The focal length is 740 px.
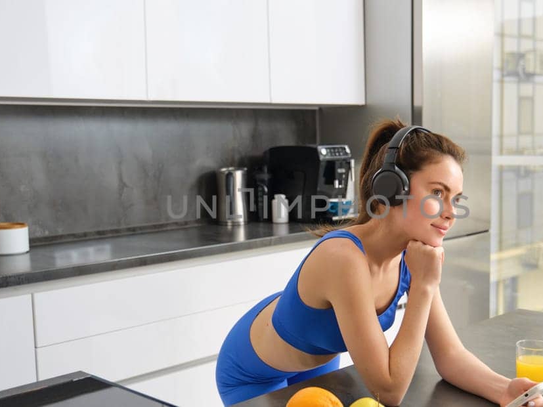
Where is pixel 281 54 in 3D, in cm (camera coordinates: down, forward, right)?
(-62, 309, 4)

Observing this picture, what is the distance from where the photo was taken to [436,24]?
3226mm

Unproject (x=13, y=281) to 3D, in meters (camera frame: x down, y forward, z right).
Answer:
(0.22, 2.13, -0.72)

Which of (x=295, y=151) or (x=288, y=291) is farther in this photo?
(x=295, y=151)

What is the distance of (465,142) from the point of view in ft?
11.0

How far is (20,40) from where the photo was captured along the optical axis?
7.83 feet

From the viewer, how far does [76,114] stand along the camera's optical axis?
2.88m

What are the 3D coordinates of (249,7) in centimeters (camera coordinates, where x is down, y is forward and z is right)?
(-78, 297, -9)

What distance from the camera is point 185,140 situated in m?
3.19

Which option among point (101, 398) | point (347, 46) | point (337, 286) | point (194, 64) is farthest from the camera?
point (347, 46)

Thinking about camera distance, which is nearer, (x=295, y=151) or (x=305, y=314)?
(x=305, y=314)

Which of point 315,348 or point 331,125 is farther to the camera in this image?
point 331,125

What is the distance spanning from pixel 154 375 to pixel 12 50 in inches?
44.6

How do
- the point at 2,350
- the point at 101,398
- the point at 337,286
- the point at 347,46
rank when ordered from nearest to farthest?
the point at 101,398
the point at 337,286
the point at 2,350
the point at 347,46

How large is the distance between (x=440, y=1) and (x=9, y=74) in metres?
1.86

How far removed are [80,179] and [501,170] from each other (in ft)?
6.79

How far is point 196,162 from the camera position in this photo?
10.6 feet

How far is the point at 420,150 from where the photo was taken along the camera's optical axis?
4.43ft

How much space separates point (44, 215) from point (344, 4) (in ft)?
5.18

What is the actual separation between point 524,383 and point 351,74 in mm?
2357

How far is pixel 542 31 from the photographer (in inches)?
141

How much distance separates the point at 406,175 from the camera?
4.43 feet

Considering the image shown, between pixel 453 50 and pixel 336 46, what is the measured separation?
21.1 inches
